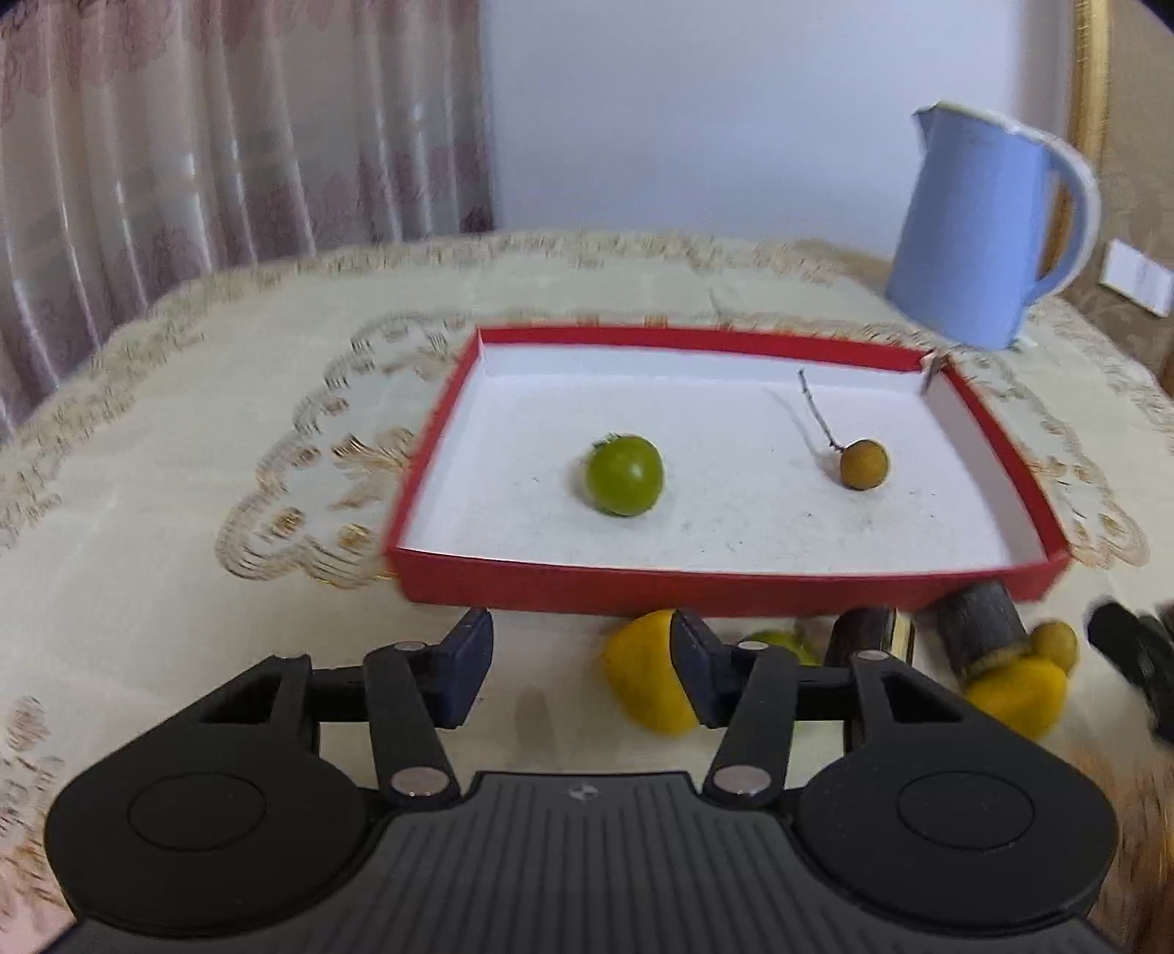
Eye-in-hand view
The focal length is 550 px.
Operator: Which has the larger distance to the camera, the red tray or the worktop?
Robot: the worktop
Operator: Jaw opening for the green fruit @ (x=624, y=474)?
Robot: 3.6 centimeters
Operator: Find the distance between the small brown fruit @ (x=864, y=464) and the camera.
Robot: 25.5 centimeters
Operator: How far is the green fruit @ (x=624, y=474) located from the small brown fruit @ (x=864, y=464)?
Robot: 12.8 centimeters
